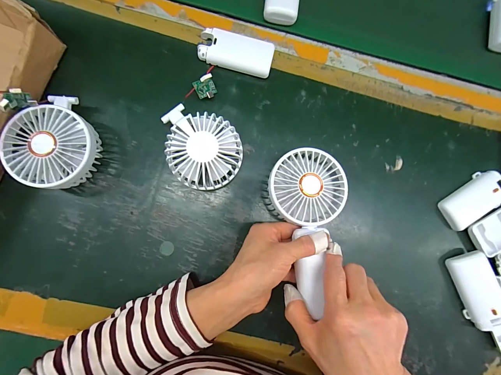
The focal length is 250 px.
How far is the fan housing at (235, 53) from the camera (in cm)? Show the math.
Endpoints: (198, 45), (271, 64)
True size ≈ 9.7 cm
Size in pixels = √((271 - 198)² + (64 - 45)²) = 75 px
Depth = focal length × true size / size in pixels = 250 × 9.7 / 75 = 32.3 cm
